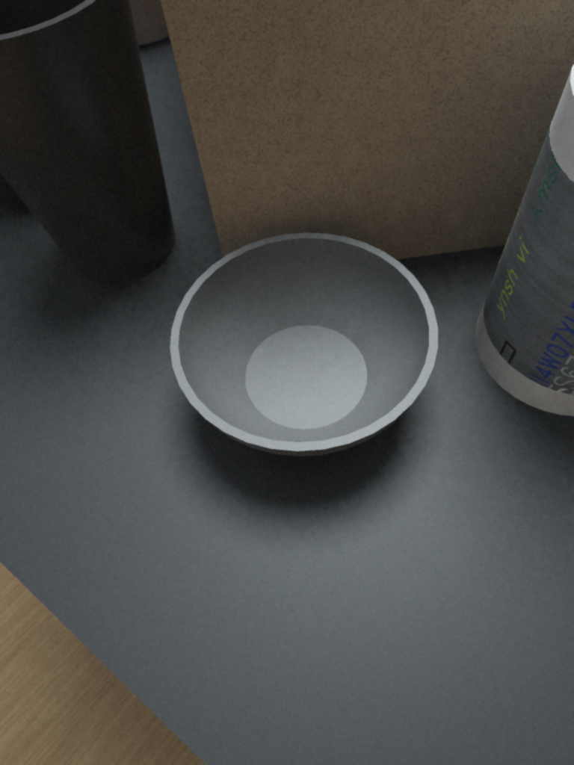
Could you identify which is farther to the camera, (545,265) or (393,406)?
(393,406)

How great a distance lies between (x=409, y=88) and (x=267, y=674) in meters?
0.197

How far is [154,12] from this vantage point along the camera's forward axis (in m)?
0.349

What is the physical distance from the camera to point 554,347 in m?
0.179

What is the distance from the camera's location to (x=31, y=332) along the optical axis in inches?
9.71

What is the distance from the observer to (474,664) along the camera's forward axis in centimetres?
16.6

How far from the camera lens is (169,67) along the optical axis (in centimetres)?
35.2

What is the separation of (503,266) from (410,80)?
2.75 inches

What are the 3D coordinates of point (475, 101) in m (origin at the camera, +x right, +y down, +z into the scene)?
(0.066, -0.098, 0.189)

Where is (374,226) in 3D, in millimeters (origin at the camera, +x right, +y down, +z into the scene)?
(38, -67, 234)

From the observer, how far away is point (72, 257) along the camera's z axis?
24.6 centimetres

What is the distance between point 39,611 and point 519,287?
829 mm

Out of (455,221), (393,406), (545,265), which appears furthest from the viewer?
(455,221)

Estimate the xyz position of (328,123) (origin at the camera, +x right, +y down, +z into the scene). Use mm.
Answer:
(15, -91, 191)

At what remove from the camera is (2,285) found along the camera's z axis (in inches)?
10.37

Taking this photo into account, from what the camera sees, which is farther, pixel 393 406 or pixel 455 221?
pixel 455 221

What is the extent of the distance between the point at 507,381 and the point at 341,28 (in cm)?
13.5

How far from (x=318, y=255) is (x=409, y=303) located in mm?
44

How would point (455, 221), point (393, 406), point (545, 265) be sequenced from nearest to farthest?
point (545, 265)
point (393, 406)
point (455, 221)

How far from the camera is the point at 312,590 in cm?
18.1

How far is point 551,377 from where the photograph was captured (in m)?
0.191

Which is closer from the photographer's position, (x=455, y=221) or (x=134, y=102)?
(x=134, y=102)

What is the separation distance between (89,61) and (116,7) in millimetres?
20
